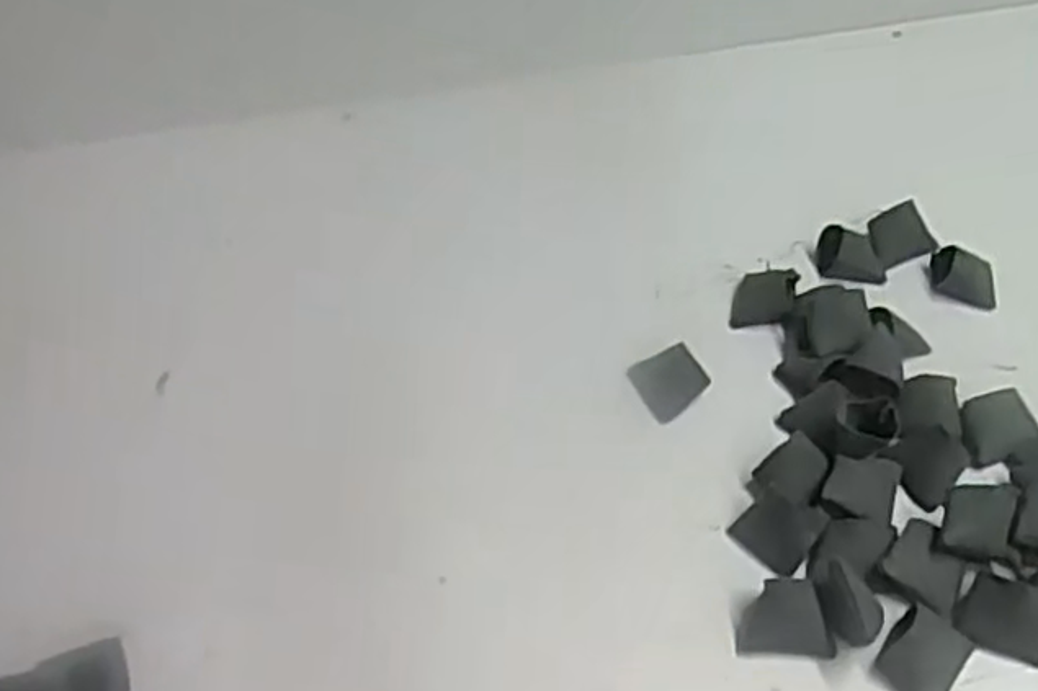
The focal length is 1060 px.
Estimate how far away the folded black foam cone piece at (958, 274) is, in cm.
65.4
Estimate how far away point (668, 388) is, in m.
0.598
